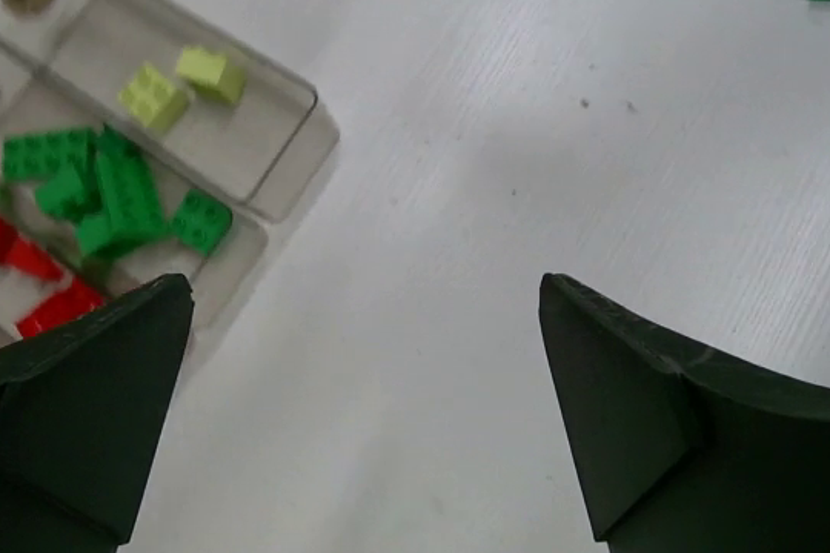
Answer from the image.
Question: gripper aperture needed for the small green lego at (x=214, y=76)? (in millimetres)
Answer: 28

Question: The small green lego at (x=214, y=76) — real length? (in millimetres)
Answer: 44

Question: dist the green brick at (x=33, y=155) to the small green lego at (x=214, y=76)? (in millimetres)
Answer: 144

